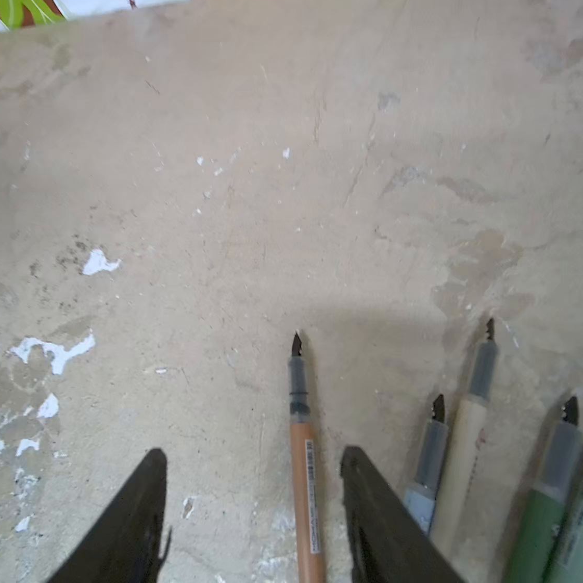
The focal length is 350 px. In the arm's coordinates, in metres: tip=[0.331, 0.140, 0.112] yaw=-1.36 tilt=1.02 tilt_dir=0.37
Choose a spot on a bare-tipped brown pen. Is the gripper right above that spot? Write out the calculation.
Bare-tipped brown pen: pixel (305, 472)
Going straight down, the gripper lands at: (293, 479)
Error right in the image ~ 0.006 m
Error up in the image ~ 0.003 m
Image right, in the arm's axes = (cos(yaw), sin(yaw)) = (cos(-1.36), sin(-1.36)) = (0.209, -0.978)
Image up, in the arm's axes = (-sin(yaw), cos(yaw)) = (0.978, 0.209)
Move = error right * image right + error up * image up = 0.006 * (0.209, -0.978) + 0.003 * (0.978, 0.209) = (0.004, -0.005) m
New position = tip + move = (0.331, 0.140) + (0.004, -0.005) = (0.335, 0.135) m
Distance to move = sqrt(0.004**2 + (-0.005)**2) = 0.006 m
Lined up (within 0.02 m)? 0.006 < 0.02, so yes
